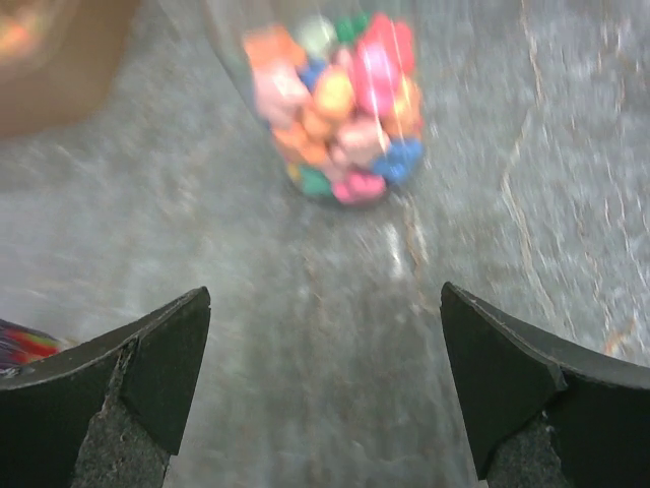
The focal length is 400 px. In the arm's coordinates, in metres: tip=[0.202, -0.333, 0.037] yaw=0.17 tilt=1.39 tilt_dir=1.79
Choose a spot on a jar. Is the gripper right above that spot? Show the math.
Jar: pixel (323, 70)
Going straight down, the gripper lands at: (346, 320)
Offset right in the picture ≈ 0.012 m, after correcting for the viewing angle (in raw pixels, the point is left of the landing spot)
Offset up in the picture ≈ 0.070 m
Picture right, in the arm's axes = (cos(yaw), sin(yaw)) = (cos(0.17), sin(0.17)) = (0.986, 0.169)
Picture up, in the arm's axes = (-sin(yaw), cos(yaw)) = (-0.169, 0.986)
Move = offset right × picture right + offset up × picture up = 0.012 × (0.986, 0.169) + 0.070 × (-0.169, 0.986) = (0.000, 0.071) m
Goal = tip + move = (0.202, -0.333) + (0.000, 0.071) = (0.202, -0.262) m
Length of the move = √(0.000² + 0.071²) = 0.071 m
Lined up (within 0.02 m)? 0.071 ≥ 0.02, so no
